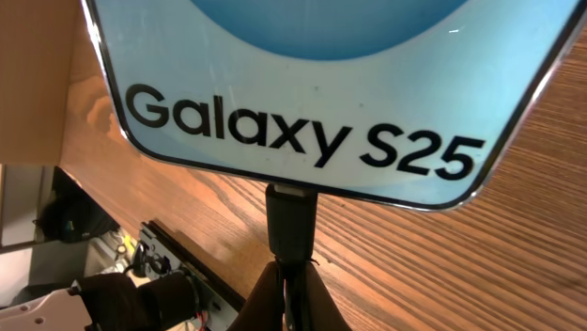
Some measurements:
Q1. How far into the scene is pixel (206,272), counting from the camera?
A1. Around 42.4 centimetres.

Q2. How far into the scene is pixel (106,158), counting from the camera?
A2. Around 57.9 centimetres.

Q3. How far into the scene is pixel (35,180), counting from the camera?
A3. Around 185.0 centimetres.

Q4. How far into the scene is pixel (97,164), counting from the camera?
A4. Around 60.2 centimetres.

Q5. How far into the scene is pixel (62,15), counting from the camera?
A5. Around 62.0 centimetres.

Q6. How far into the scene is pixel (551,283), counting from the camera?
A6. Around 21.7 centimetres.

